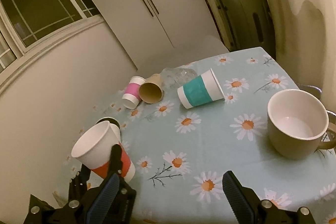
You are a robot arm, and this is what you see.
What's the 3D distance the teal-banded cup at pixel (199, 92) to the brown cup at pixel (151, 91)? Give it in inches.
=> 7 in
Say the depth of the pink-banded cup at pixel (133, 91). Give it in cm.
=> 44 cm
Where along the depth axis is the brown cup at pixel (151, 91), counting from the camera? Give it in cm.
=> 44 cm
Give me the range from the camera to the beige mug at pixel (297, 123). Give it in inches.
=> 7 in
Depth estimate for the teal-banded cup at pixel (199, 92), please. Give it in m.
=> 0.30 m
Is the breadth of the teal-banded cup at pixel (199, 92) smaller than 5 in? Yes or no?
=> yes
